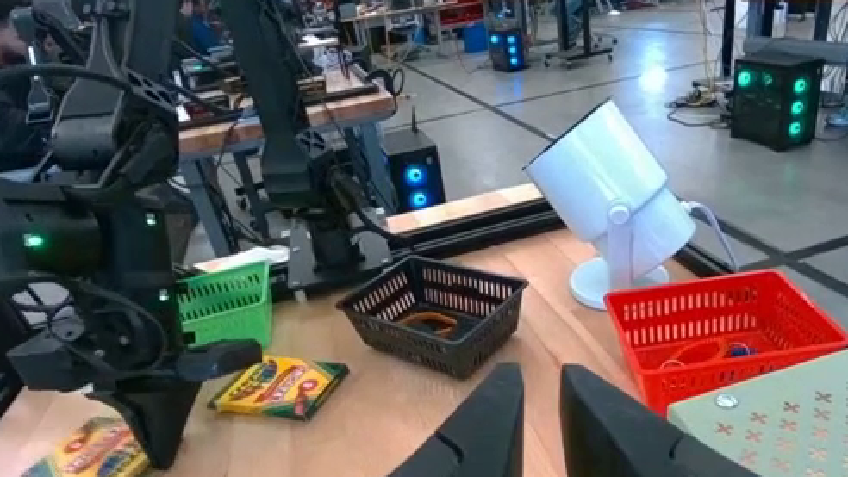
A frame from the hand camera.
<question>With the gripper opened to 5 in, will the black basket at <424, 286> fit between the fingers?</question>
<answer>No</answer>
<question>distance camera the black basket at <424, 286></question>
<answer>23.9 in</answer>
